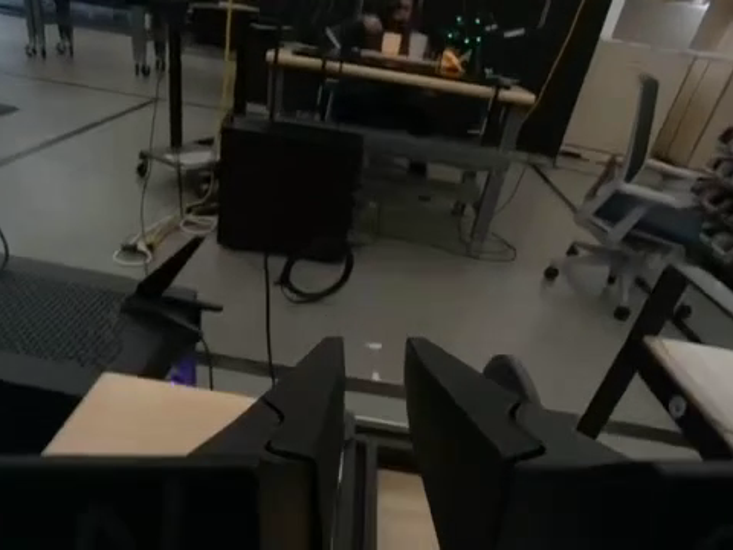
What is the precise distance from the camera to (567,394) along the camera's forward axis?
6.042 feet

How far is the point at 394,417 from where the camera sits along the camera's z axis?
63.81 inches

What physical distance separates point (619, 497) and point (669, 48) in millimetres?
4776

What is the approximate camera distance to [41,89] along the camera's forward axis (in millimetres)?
4010

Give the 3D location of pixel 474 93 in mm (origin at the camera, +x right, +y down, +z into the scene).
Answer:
(460, -781, 2169)

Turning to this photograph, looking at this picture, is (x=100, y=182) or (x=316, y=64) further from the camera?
(x=100, y=182)

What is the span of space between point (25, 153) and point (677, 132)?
4.633 metres

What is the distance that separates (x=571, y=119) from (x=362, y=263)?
8.511 feet

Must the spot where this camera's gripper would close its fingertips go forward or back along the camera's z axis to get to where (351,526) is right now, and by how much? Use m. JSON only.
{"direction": "forward", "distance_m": 0.140}

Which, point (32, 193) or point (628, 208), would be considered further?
point (32, 193)

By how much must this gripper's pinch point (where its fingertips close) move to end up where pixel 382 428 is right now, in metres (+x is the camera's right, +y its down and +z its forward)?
(0.006, 0.077, 0.203)

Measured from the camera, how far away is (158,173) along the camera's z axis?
2.885 m

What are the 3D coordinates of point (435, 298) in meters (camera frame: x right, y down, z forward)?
(0.316, 0.110, 2.311)

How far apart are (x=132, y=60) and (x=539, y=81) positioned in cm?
431.8

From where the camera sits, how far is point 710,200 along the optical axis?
2834mm

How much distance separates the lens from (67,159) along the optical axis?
2.879 meters

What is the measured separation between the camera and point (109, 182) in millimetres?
2677

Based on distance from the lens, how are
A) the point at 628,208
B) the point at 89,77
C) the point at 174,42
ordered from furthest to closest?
the point at 89,77 > the point at 174,42 > the point at 628,208

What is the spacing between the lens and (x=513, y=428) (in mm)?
66

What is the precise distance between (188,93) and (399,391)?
332.6 cm

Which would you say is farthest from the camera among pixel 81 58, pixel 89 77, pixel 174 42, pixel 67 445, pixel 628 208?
pixel 81 58

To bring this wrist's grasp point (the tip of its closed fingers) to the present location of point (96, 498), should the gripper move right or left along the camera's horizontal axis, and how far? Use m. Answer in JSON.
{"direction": "left", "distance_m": 0.022}

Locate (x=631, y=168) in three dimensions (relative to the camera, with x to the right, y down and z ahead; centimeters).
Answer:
(113.9, -45.8, 219.8)

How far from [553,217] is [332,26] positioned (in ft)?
6.309

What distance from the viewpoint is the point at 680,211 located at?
2.293 meters

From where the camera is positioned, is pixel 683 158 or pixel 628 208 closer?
pixel 628 208

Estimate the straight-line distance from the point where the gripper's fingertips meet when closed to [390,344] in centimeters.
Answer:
186.4
